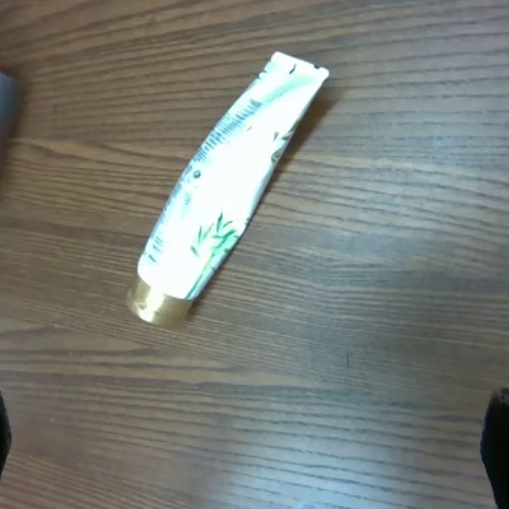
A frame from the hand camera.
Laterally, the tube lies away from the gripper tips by 2 cm to the left.
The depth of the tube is 34 cm.
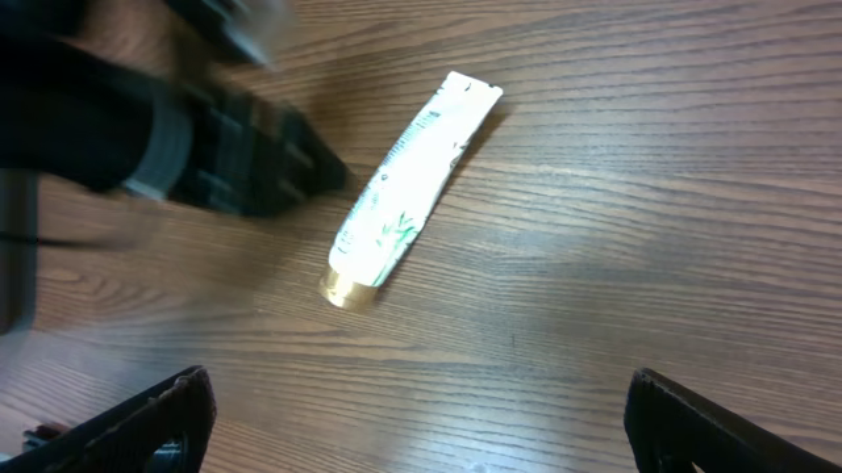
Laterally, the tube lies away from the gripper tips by 2 cm to the left.
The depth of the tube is 33 cm.
